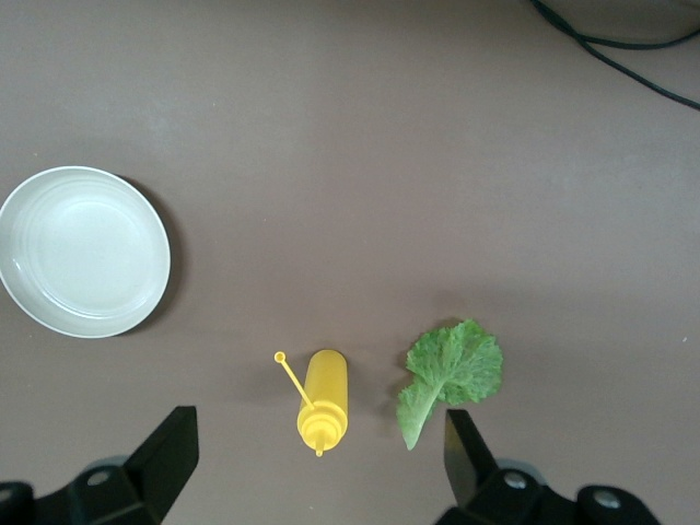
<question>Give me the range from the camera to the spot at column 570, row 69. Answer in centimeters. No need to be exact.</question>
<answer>48 centimeters</answer>
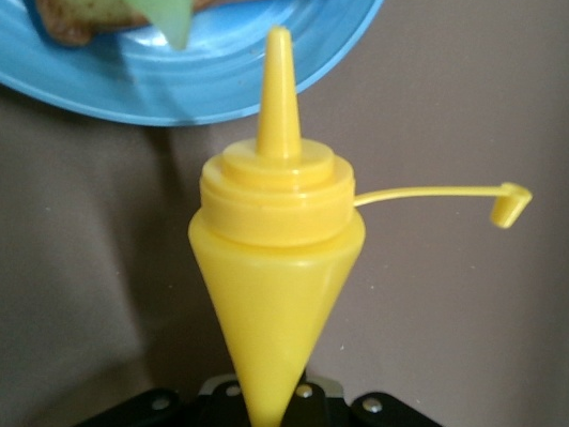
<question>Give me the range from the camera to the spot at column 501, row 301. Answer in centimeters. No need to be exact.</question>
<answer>31 centimeters</answer>
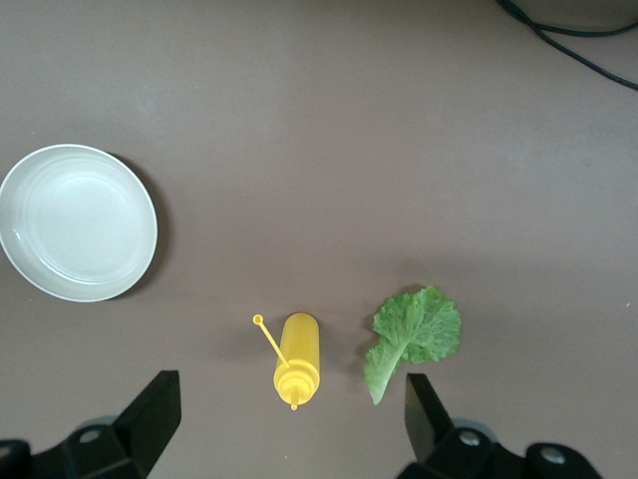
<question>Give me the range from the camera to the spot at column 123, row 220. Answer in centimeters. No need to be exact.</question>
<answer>49 centimeters</answer>
